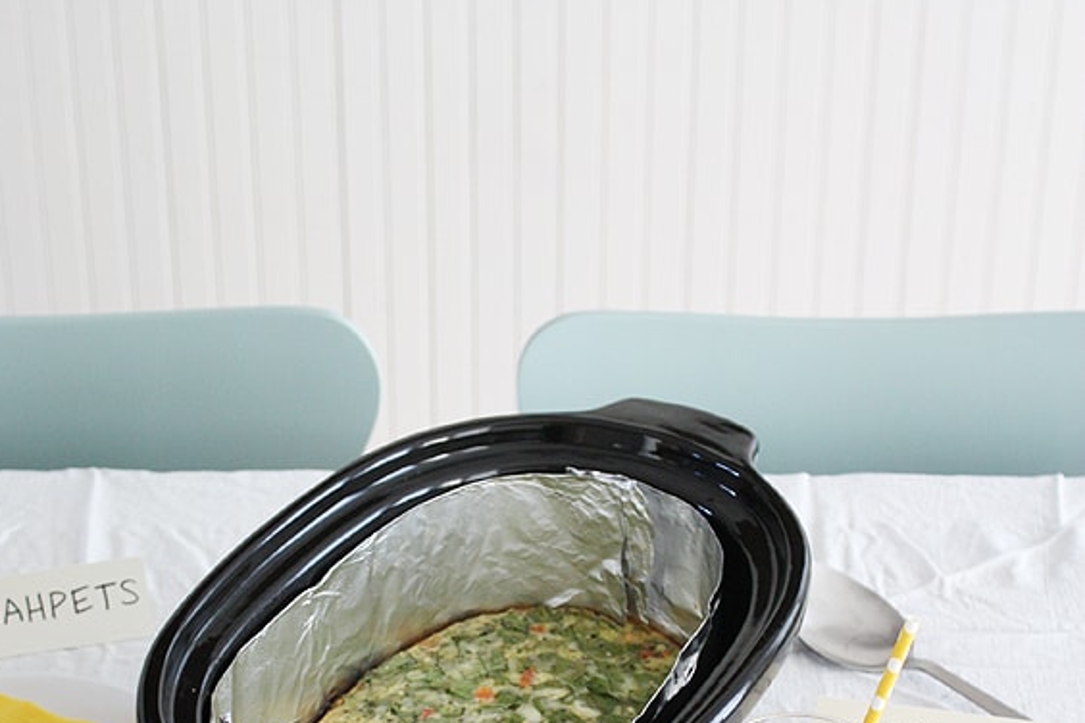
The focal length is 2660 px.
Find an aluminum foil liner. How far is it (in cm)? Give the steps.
Position in the image: (470, 577)
Edges: (216, 685), (701, 516)
Size in pixels = √((701 - 216)² + (685 - 516)²) = 514 px
Physical size ≈ 27.5 cm
Distance = focal length × physical size / size in pixels = 2660 × 27.5 / 514 = 142.3 cm
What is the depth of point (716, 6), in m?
2.436
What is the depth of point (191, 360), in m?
1.970
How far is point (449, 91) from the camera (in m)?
2.484
